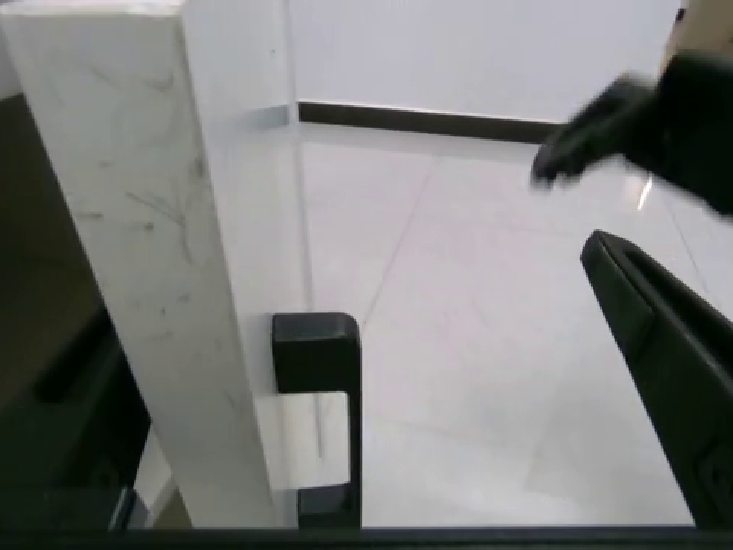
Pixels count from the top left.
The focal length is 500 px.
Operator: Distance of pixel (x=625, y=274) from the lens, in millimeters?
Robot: Its depth is about 108 mm.
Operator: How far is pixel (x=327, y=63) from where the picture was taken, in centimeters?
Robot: Pixel (x=327, y=63) sits about 146.5 cm away.
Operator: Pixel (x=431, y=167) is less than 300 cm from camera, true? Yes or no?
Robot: Yes.
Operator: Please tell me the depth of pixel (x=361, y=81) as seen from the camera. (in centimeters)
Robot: 147.0 cm.
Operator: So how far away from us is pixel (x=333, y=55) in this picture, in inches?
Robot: Maybe 57.2 in.
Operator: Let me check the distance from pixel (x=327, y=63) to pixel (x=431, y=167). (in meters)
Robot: The distance is about 0.455 m.
